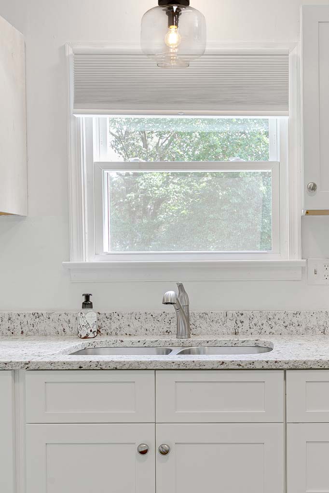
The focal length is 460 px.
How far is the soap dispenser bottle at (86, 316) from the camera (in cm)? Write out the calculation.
Opposite edges: (87, 293), (87, 338)
Real size ~ 20.5 cm
Size in the image = 338 - 293 = 45 px
Distance from the camera = focal length * real size / size in the image = 460 * 20.5 / 45 = 209.6 cm
